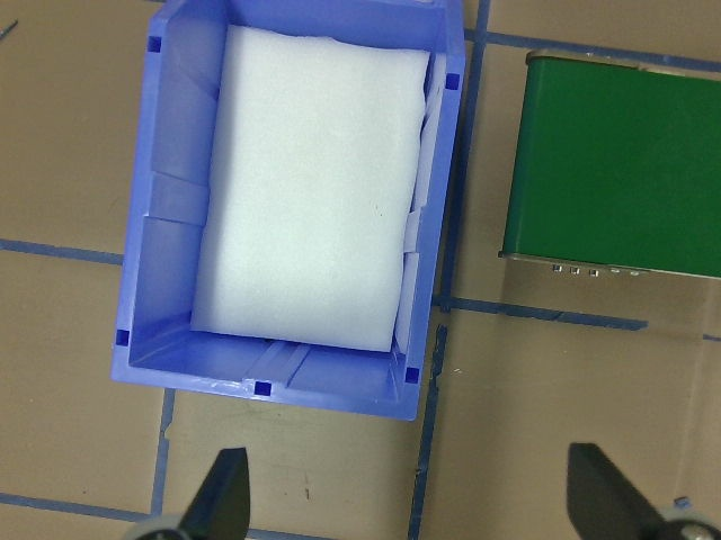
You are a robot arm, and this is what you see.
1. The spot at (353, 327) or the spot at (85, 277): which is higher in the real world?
The spot at (353, 327)
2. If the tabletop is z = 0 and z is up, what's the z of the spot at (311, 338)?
37 millimeters
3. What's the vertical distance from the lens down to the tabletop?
467 millimeters
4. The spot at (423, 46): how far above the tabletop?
32 millimeters
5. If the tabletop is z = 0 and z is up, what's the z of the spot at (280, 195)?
34 millimeters
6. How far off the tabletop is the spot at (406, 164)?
33 millimeters
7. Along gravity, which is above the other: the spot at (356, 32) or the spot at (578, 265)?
The spot at (578, 265)
